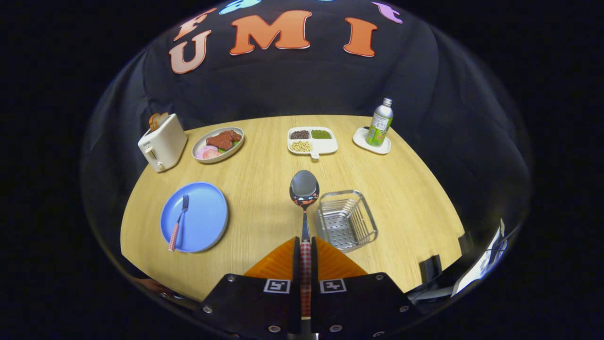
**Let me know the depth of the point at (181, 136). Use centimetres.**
Close to 48 cm.

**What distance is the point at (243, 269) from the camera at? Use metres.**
Roughly 0.23 m from the viewpoint.

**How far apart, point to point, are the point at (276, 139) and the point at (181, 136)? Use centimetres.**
Around 43 cm, point to point.

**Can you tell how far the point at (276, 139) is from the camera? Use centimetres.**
The depth is 53 cm.

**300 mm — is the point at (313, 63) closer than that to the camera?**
Nope.

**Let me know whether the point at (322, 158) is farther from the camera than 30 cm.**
Yep.

